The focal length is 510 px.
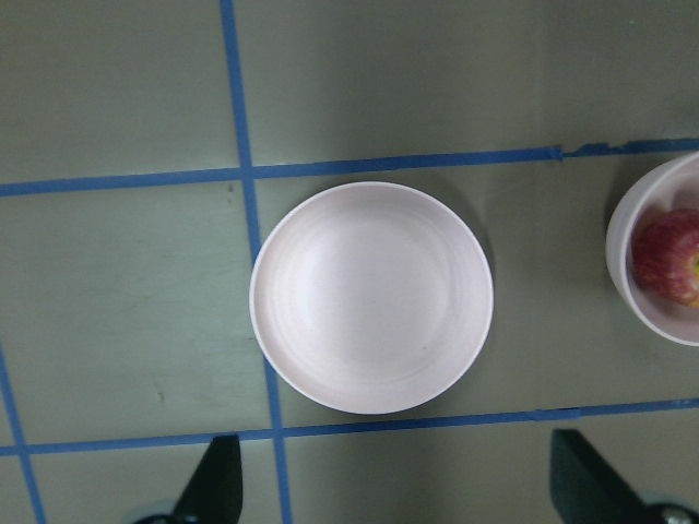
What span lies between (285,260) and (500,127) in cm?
20.8

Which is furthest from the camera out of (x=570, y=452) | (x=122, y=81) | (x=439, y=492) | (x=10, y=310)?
(x=439, y=492)

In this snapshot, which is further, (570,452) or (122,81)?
(122,81)

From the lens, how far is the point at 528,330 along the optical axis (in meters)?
0.46

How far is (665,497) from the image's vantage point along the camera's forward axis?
0.50 m

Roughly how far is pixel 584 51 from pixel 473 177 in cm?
13.0

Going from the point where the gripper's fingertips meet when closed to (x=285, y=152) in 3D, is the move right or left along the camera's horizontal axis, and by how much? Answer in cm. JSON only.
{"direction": "left", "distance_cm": 6.8}

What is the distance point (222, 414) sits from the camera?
0.47m

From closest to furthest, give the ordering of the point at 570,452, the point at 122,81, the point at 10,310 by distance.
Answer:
the point at 570,452 → the point at 122,81 → the point at 10,310

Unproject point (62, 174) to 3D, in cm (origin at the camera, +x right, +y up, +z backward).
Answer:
(-24.1, 7.2, -41.6)

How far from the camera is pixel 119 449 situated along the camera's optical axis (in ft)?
1.56

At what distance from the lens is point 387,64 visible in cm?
40.1

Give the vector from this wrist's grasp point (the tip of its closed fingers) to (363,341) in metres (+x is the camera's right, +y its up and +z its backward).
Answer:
(-0.004, -0.013, -0.290)

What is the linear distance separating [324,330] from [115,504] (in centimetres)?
27.6

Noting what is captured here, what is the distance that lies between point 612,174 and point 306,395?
319mm

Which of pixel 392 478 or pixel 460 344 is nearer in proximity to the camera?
pixel 460 344

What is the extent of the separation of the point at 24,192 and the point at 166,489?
0.30 meters

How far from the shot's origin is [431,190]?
1.393 ft

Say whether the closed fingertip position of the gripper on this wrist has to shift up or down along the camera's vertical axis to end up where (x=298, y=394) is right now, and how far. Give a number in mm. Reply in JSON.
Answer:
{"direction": "down", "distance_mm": 65}

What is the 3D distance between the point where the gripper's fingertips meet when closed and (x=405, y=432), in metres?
0.34

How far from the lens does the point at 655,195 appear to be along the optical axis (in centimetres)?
42.7

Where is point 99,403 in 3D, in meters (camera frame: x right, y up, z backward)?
(-0.235, -0.131, -0.465)

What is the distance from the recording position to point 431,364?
0.45m

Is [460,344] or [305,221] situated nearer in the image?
[305,221]

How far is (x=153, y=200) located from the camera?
0.42m

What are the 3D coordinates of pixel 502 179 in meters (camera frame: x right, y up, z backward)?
(0.124, 0.068, -0.423)

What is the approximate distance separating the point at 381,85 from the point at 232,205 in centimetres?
15.8
